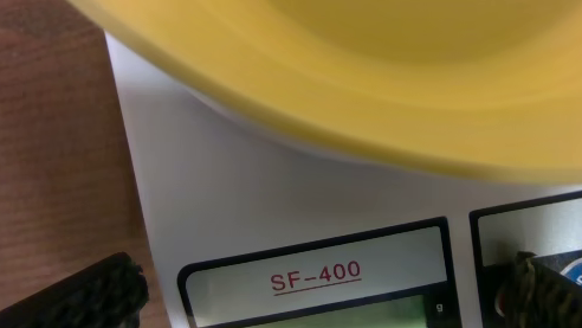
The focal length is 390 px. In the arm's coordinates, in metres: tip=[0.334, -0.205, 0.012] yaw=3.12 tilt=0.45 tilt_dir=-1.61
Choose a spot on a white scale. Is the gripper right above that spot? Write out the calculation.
White scale: at (243, 195)
Where the gripper would land: (324, 283)
Gap right in the image ~ -0.019 m
Gap up in the image ~ 0.022 m
Image right, in the arm's axes = (cos(yaw), sin(yaw)) = (cos(3.12), sin(3.12)) = (-1.000, 0.022)
Image up, in the arm's axes = (-sin(yaw), cos(yaw)) = (-0.022, -1.000)
Move = gap right * image right + gap up * image up = -0.019 * (-1.000, 0.022) + 0.022 * (-0.022, -1.000) = (0.019, -0.022) m
New position = tip + move = (0.334, -0.205) + (0.019, -0.022) = (0.353, -0.227) m
Distance to move = sqrt(0.019**2 + (-0.022)**2) = 0.029 m
Lined up (within 0.02 m)? 0.029 >= 0.02, so no
